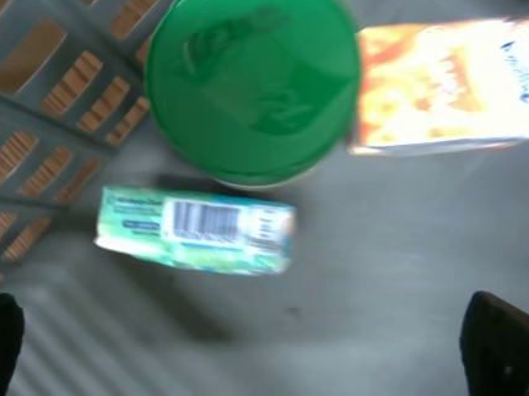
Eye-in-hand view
Q1. Figure out the length of the teal rectangular box. Use mm.
A1. About 77 millimeters

Q2. How far is the round green lid from where the picture was taken, in mm?
A2. About 121 millimeters

Q3. The teal rectangular box less wide than 70 millimeters?
A3. Yes

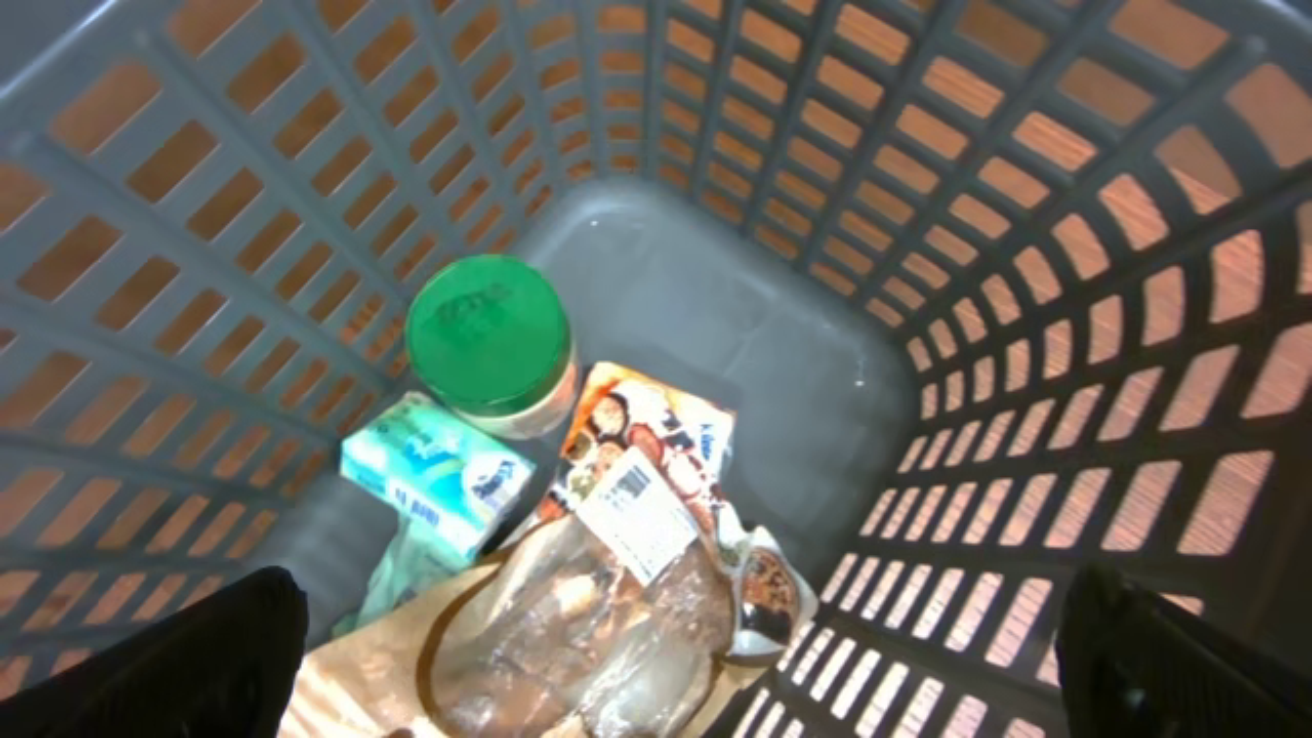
Q4. How far is the white label @ x=636, y=515 from where the picture was taken, in mm?
A4. About 291 millimeters

Q5. The round green lid less wide than 140 millimeters?
A5. Yes

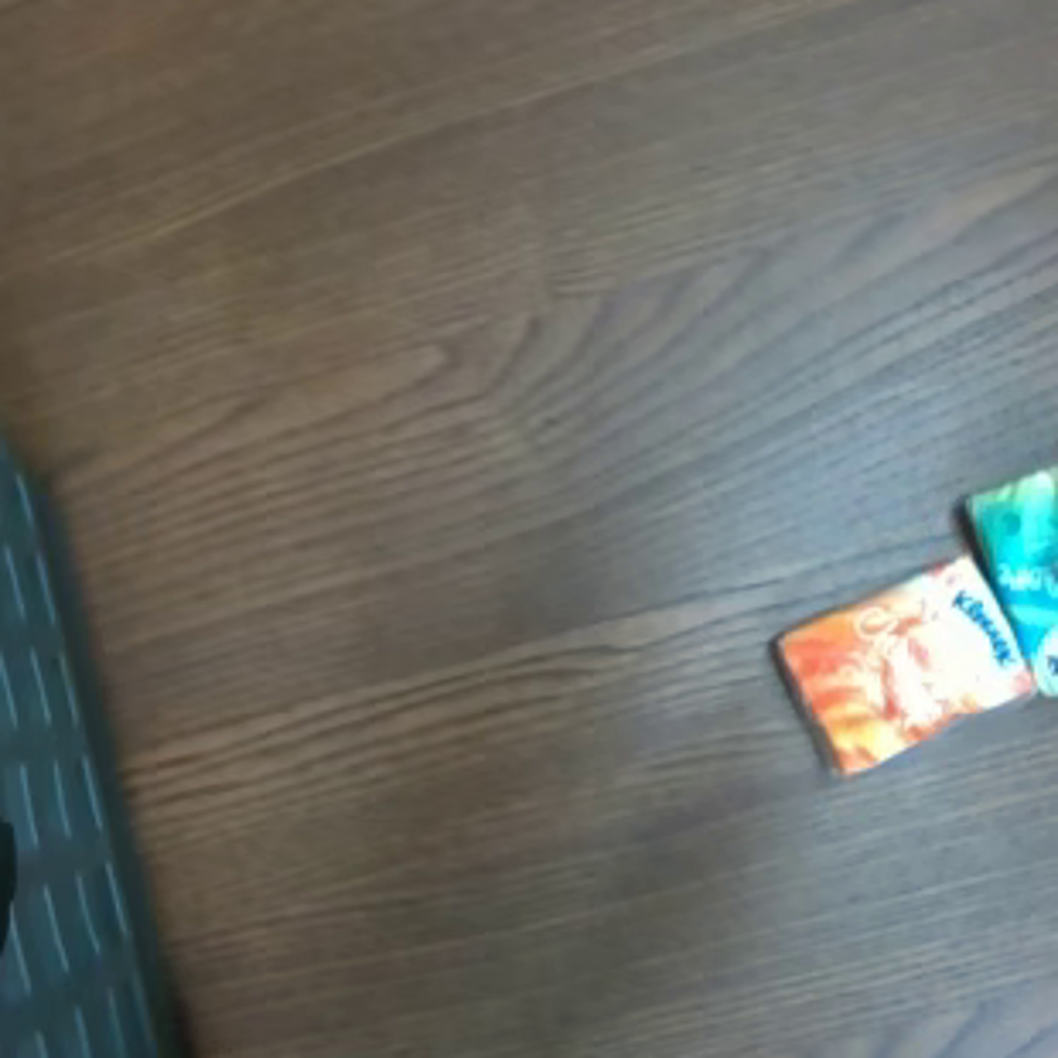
Q6. How far is the orange packet from where the picture was taken, in mm?
A6. About 374 millimeters

Q7. The orange packet less wide than 70 millimeters?
A7. Yes

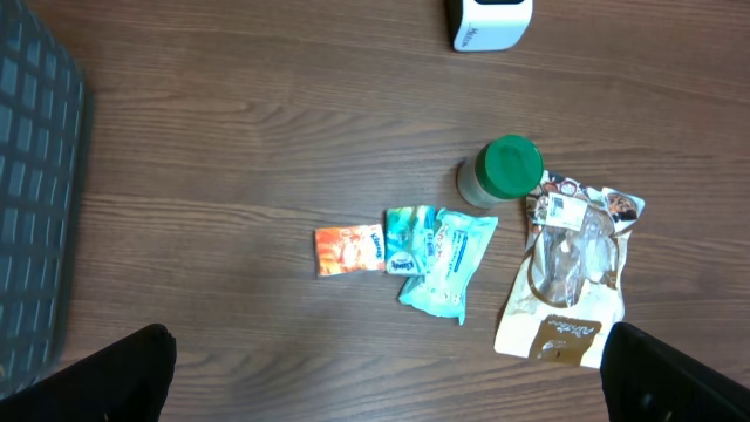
Q8. How far is the jar from where the picture was taken, in mm?
A8. About 389 millimeters

Q9. The jar less wide than 150 millimeters?
A9. Yes

